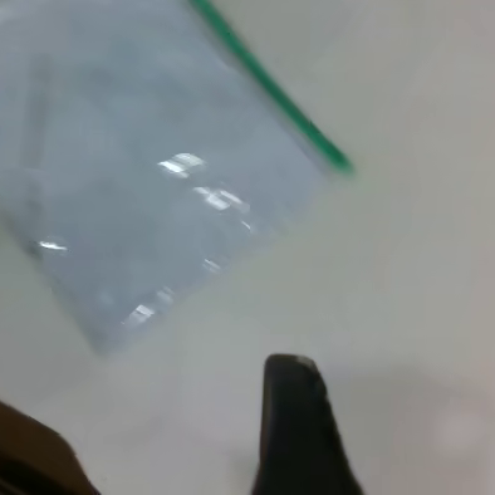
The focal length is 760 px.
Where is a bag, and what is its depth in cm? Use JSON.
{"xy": [111, 131], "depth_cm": 60.5}
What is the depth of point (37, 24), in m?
0.631
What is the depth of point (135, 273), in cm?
58.2
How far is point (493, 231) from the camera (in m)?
0.556
